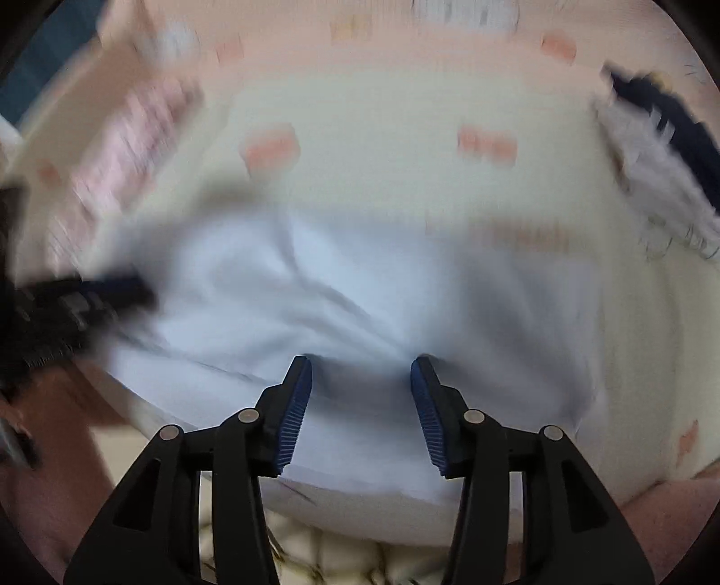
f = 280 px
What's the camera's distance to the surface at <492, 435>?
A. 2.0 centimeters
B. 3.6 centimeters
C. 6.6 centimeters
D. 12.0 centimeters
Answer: C
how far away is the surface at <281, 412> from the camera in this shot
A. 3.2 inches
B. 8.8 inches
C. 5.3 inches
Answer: A
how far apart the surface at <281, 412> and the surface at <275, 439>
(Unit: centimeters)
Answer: 1.2 centimeters
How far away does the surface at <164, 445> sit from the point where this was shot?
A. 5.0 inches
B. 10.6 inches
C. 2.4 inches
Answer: C
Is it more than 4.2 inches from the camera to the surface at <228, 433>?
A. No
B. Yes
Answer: A
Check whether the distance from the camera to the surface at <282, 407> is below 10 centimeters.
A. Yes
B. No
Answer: A
